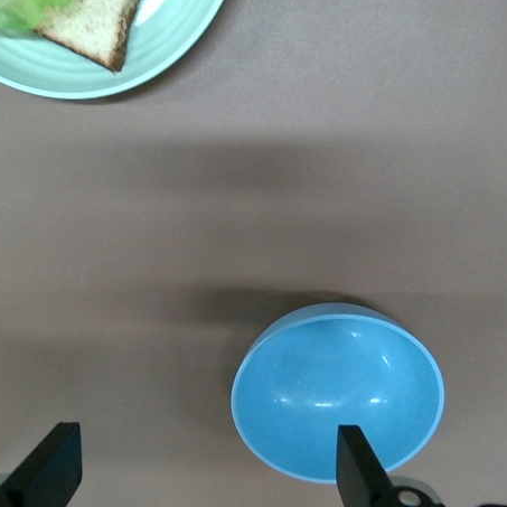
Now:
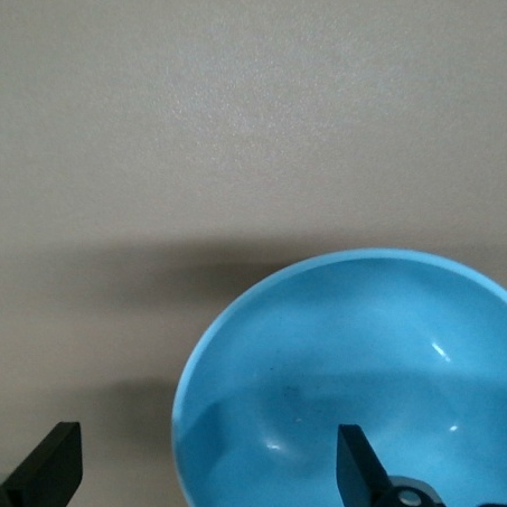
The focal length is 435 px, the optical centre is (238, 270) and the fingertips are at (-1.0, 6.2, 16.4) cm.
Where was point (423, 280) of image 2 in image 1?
[381, 329]
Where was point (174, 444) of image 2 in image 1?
[232, 397]
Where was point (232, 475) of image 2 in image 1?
[257, 413]
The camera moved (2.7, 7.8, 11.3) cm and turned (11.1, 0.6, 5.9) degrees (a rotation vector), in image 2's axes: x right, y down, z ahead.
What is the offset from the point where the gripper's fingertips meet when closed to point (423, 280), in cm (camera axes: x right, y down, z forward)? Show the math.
Match in image 1: (381, 329)
Lens distortion: small
With the camera's turn undone = (381, 329) rotated by (-11.1, -0.6, -5.9) degrees = (392, 402)
Parallax in y = 402 − 280 = 122 px
Pixels from centre = 402 − 270 = 132 px
Depth = (focal length × move down − pixels from centre × move ahead) ÷ parallax = (435 × 7.8 − 132 × 11.3) ÷ 122 = (3393 − 1491.6) ÷ 122 = 1901.4 ÷ 122 = 15.6 cm
Right of the camera = (x − centre x) × depth ÷ focal length = (423 − 238) × 15.6 ÷ 435 = 6.6 cm
Down from the camera = (y − centre y) × depth ÷ focal length = (280 − 270) × 15.6 ÷ 435 = 0.4 cm
Offset = (right, down, depth) − fingertips = (6.6, 0.4, 15.6) − (-1.0, 6.2, 16.4) = (7.6, -5.8, -0.8) cm
Is that point where the fingertips would close? no
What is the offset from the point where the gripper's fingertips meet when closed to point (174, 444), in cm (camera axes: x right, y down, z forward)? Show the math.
Match in image 1: (232, 397)
Lens distortion: small
With the camera's turn undone = (232, 397) rotated by (-11.1, -0.6, -5.9) degrees = (245, 495)
Parallax in x = 245 − 174 = 71 px
Pixels from centre = 245 − 238 = 7 px
Depth = (focal length × move right − pixels from centre × move ahead) ÷ parallax = (435 × 2.7 − 7 × 11.3) ÷ 71 = (1174.5 − 79.1) ÷ 71 = 1095.4 ÷ 71 = 15.4 cm
Right of the camera = (x − centre x) × depth ÷ focal length = (174 − 238) × 15.4 ÷ 435 = -2.3 cm
Down from the camera = (y − centre y) × depth ÷ focal length = (444 − 270) × 15.4 ÷ 435 = 6.2 cm
Offset = (right, down, depth) − fingertips = (-2.3, 6.2, 15.4) − (-1.0, 6.2, 16.4) = (-1.3, 0.0, -1.0) cm
Is that point where the fingertips would close? yes
